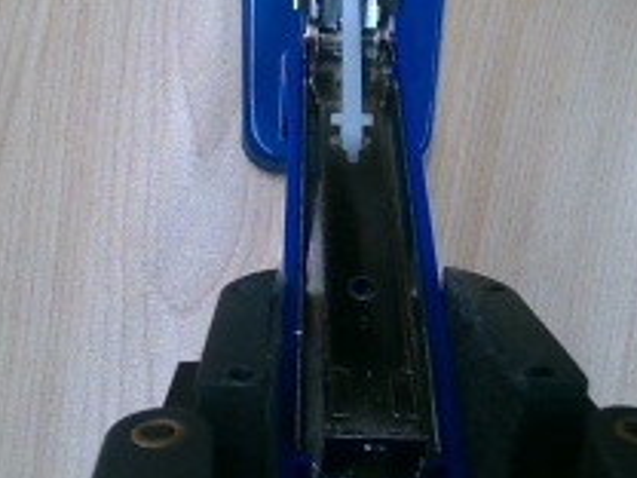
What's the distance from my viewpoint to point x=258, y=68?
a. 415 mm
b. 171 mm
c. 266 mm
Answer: b. 171 mm
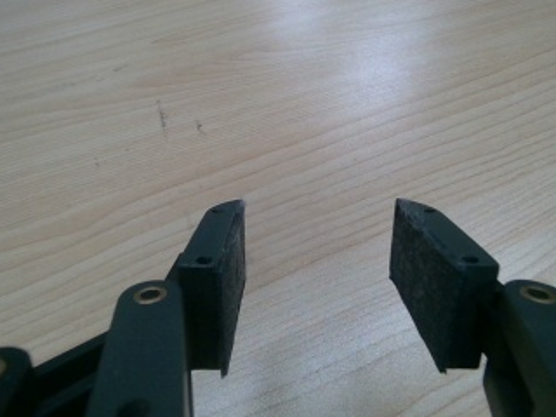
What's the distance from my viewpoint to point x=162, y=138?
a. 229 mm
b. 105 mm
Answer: a. 229 mm
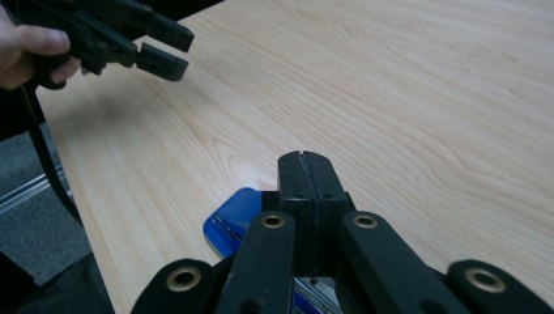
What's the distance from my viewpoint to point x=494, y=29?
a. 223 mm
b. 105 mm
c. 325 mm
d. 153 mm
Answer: c. 325 mm
